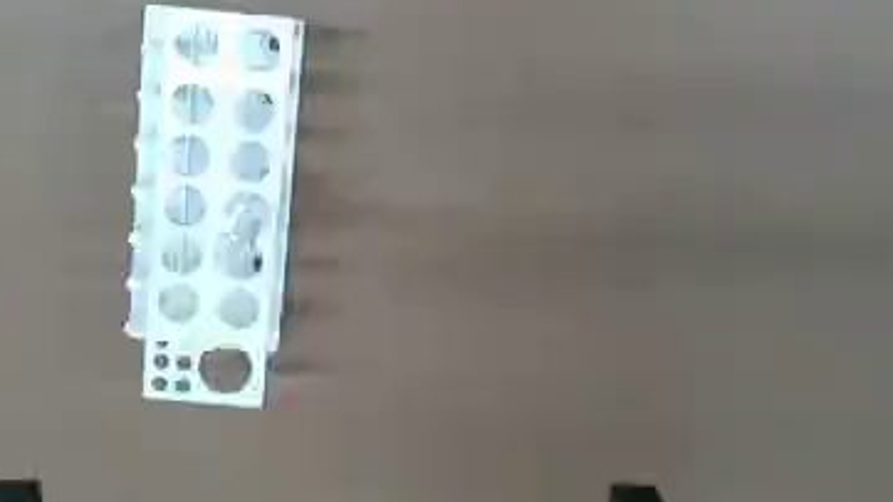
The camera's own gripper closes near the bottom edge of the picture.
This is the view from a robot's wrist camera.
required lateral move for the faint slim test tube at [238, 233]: left
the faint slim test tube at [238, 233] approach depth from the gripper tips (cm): 38
